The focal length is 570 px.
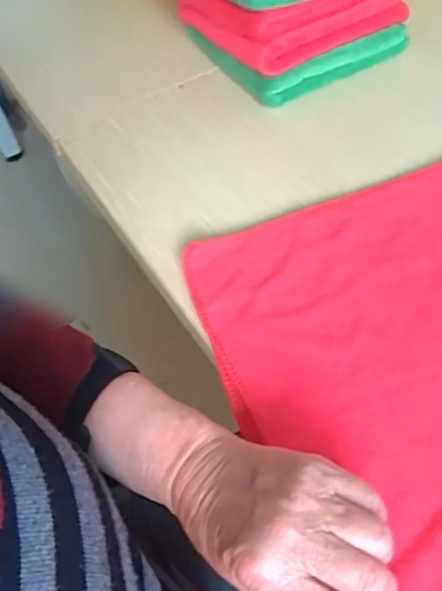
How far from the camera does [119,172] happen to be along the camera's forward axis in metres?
0.525

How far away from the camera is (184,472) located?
0.304 meters

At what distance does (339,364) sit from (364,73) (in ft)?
1.191

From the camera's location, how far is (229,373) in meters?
0.376

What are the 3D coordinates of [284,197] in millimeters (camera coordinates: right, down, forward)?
(54, -81, 486)

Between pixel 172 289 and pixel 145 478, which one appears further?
pixel 172 289

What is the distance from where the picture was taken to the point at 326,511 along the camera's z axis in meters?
0.255

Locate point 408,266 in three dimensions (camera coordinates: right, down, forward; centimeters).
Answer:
(13.6, -2.0, 41.4)

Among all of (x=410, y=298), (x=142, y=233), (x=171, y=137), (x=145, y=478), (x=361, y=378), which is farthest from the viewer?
(x=171, y=137)

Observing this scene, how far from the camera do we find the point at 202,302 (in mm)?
414

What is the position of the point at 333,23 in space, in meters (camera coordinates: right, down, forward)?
(0.106, -0.252, 0.561)

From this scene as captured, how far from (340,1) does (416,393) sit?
396mm

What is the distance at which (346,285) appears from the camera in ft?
1.336

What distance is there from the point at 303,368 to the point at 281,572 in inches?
5.79

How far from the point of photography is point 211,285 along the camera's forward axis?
1.386ft

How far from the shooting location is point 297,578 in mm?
244

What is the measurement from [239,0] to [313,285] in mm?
275

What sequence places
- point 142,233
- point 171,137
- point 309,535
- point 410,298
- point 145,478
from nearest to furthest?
point 309,535 → point 145,478 → point 410,298 → point 142,233 → point 171,137

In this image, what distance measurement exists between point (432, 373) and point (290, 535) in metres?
0.161

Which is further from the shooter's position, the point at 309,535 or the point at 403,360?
the point at 403,360

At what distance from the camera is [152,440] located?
0.313m

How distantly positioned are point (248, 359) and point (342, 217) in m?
0.147

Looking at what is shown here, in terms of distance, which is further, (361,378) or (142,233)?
(142,233)
